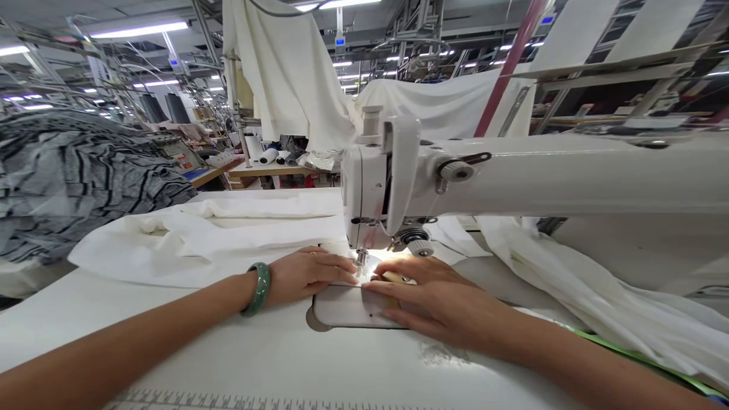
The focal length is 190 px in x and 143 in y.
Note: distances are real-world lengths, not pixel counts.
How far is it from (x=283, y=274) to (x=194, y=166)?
39.41 inches

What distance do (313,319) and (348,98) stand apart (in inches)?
36.08

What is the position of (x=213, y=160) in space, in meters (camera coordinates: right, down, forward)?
(-0.750, -0.300, 0.774)

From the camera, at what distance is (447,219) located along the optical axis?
0.402m

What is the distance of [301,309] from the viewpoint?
0.209m

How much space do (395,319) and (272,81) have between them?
0.895m

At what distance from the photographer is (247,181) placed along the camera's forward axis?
2314 millimetres

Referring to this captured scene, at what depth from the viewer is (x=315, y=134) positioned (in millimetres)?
804

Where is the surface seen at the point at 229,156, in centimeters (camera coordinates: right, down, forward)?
(-74.0, -35.7, 87.4)

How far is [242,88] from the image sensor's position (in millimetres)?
646

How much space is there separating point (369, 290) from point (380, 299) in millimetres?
16

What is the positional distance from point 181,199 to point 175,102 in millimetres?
826

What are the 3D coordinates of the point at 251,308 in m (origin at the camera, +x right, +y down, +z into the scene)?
(-0.114, 0.140, 0.169)

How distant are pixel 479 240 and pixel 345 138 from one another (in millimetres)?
722

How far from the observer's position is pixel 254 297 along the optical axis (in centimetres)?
17.1

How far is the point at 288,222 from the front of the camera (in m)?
0.328

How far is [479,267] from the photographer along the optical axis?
0.980 ft

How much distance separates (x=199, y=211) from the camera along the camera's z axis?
13.33 inches
